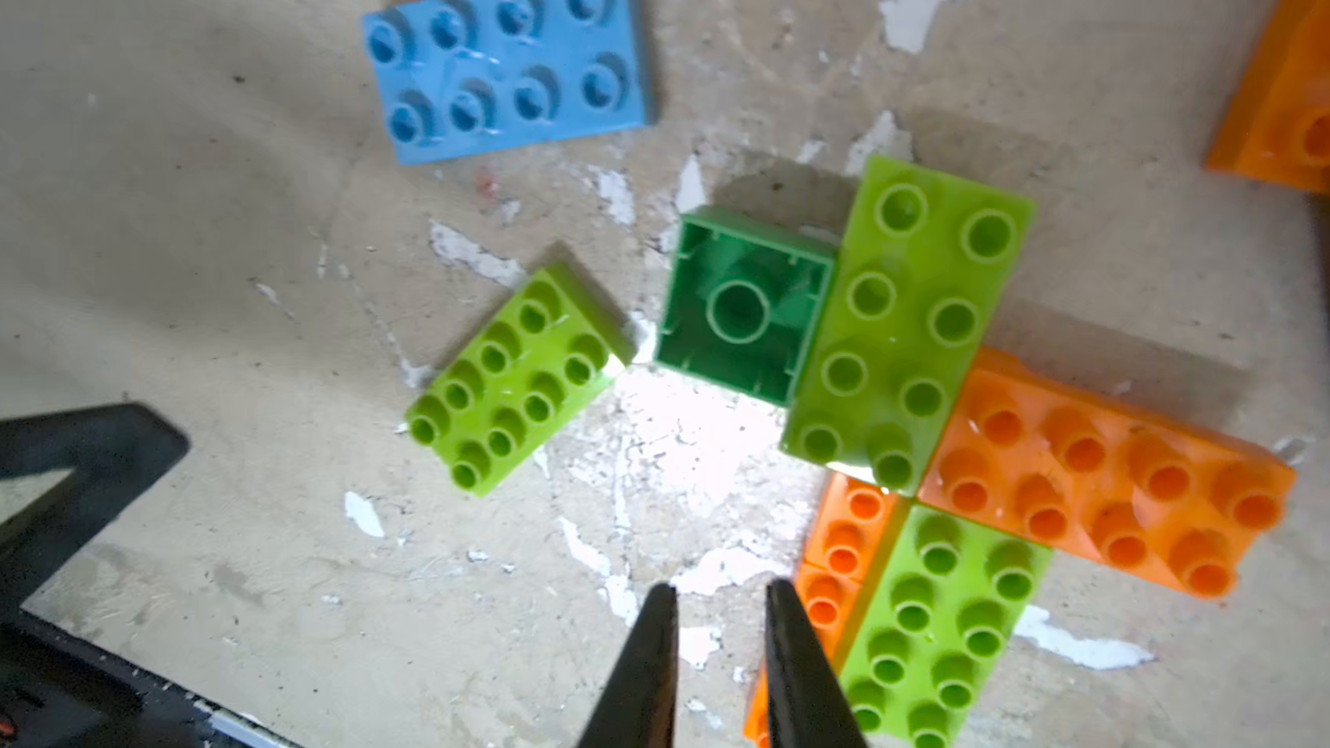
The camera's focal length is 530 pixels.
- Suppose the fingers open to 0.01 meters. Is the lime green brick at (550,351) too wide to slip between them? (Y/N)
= Y
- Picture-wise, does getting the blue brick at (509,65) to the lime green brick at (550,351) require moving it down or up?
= down
